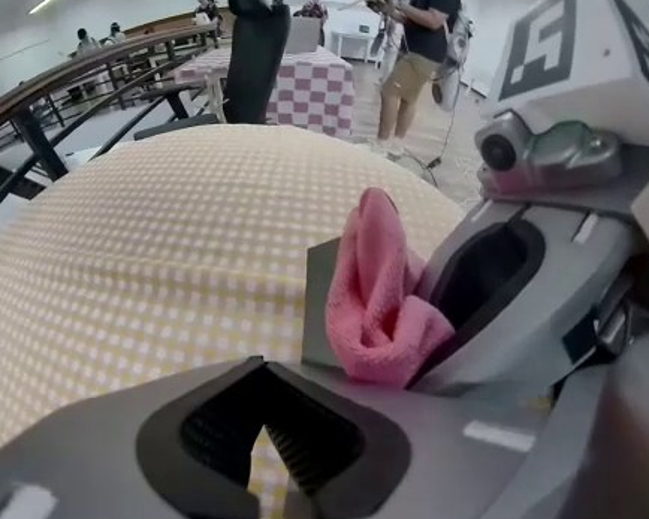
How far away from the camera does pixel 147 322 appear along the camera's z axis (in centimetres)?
18.2

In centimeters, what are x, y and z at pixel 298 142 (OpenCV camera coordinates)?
(-4.3, -22.7, 40.8)

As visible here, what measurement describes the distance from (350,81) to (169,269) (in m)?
1.41

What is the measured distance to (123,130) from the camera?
75.2 cm

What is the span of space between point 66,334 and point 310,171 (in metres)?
0.42

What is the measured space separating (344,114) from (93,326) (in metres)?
1.52

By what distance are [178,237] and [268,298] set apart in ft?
0.47

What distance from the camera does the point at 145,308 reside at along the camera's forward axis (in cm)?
18.8

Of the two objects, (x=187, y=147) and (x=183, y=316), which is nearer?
(x=183, y=316)

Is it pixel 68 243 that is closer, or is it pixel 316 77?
pixel 68 243

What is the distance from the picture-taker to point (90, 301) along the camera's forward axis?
17.3cm

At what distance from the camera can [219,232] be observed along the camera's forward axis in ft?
0.84

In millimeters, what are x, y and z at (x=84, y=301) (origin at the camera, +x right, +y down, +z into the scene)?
(-279, 56, 170)

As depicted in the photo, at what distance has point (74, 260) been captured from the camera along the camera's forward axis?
188 millimetres

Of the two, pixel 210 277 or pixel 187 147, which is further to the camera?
pixel 187 147

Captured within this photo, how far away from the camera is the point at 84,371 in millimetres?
136

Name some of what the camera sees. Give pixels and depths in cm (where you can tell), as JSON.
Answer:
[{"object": "dark flat slab", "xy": [320, 299]}, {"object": "pink cloth", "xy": [379, 299]}, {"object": "chair", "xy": [256, 42], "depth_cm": 56.8}]

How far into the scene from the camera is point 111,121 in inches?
86.79
